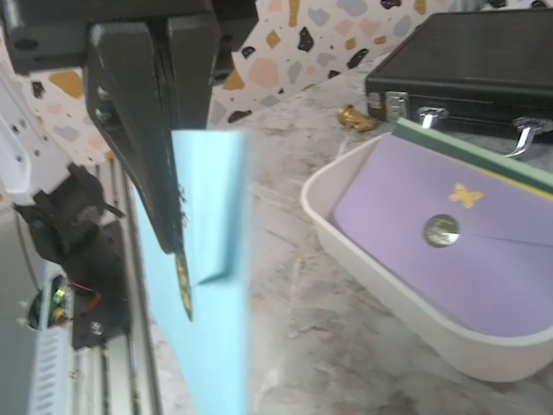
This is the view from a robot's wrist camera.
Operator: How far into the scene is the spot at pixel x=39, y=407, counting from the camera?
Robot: 392 millimetres
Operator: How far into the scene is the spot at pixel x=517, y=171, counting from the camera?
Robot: 397 millimetres
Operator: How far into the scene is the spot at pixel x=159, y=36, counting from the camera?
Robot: 144 millimetres
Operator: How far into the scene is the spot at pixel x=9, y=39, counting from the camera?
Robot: 126 millimetres
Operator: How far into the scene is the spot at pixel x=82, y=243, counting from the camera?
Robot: 463 millimetres
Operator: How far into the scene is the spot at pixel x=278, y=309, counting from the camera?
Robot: 431 millimetres
